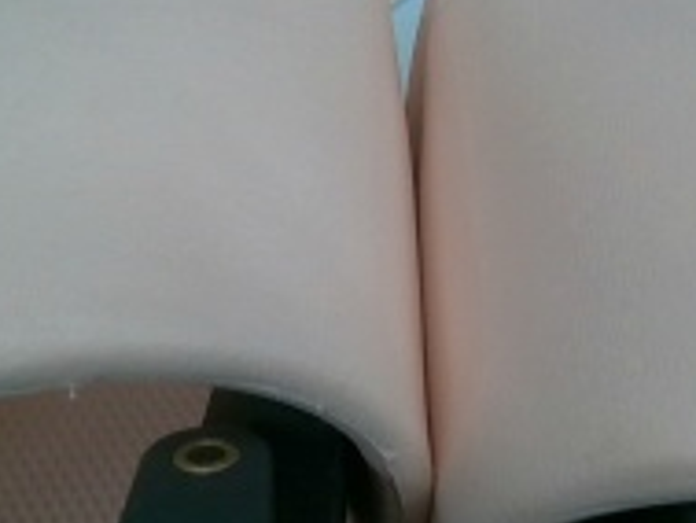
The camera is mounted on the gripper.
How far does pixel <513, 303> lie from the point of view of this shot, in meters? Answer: 0.089 m
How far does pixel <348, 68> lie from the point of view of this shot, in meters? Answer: 0.116 m
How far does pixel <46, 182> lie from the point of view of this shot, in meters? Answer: 0.085 m
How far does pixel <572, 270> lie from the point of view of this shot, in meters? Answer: 0.086 m
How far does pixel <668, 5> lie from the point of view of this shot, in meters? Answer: 0.106 m
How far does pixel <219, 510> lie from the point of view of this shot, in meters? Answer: 0.065 m
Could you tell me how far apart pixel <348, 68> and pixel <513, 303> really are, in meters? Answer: 0.046 m
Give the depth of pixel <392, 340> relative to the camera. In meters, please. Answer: 0.090 m
